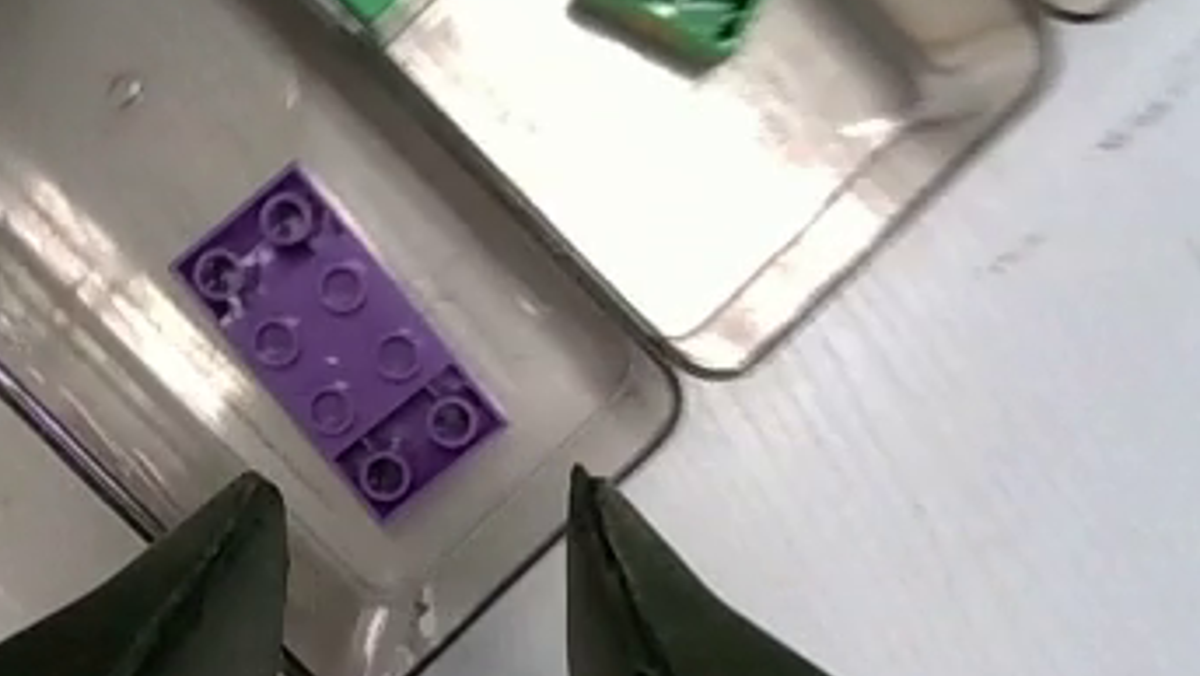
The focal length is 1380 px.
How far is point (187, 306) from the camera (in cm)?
27.6
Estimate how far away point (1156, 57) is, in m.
0.269
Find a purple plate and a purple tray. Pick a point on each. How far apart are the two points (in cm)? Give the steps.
Purple plate: at (344, 348), depth ≈ 25.5 cm
Purple tray: at (64, 127), depth ≈ 27.3 cm
Difference across the image ≈ 7.3 cm
Depth difference = 27.3 − 25.5 = 1.8 cm
Straight-line distance = √(difference across the image² + depth difference²) = √(7.3² + 1.8²) = 7.5 cm
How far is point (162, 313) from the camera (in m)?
0.276
